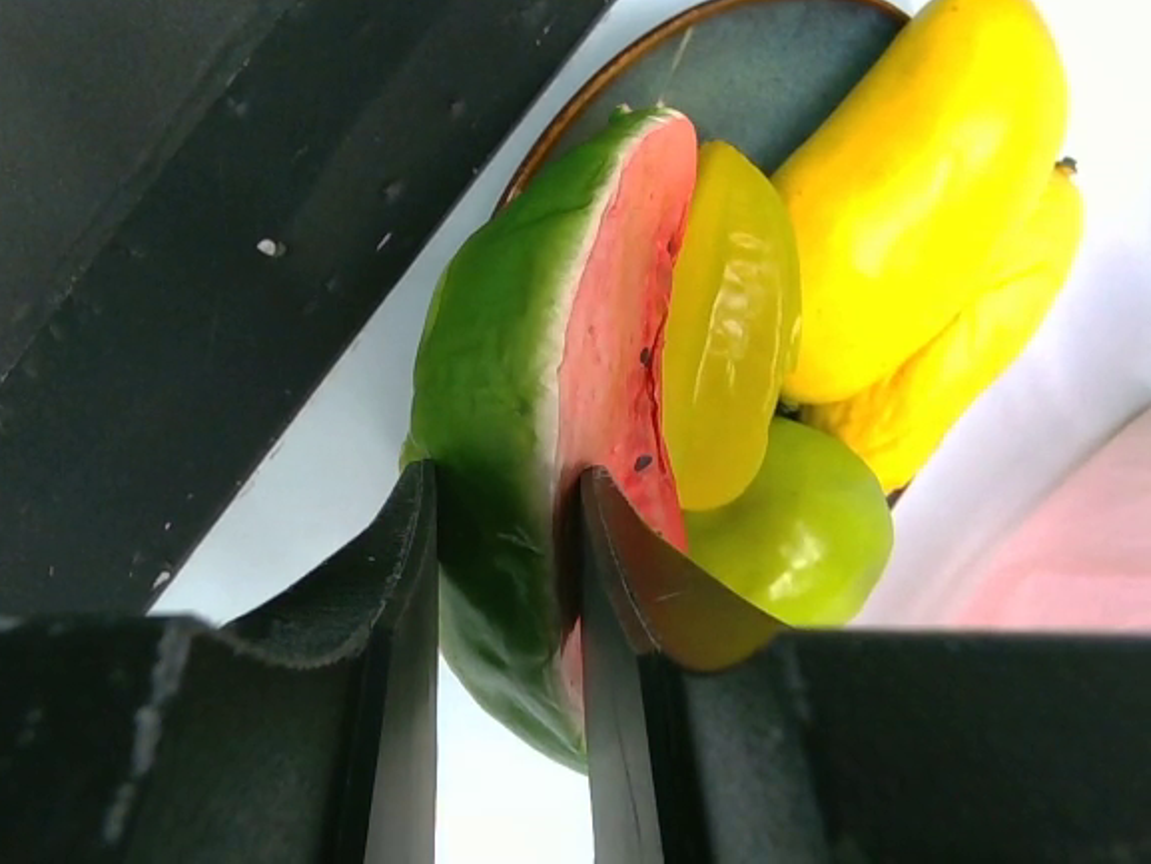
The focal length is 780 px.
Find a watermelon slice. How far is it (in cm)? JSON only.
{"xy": [533, 306], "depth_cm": 12.9}
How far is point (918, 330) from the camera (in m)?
0.222
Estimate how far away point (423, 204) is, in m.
0.197
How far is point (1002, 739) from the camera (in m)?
0.031
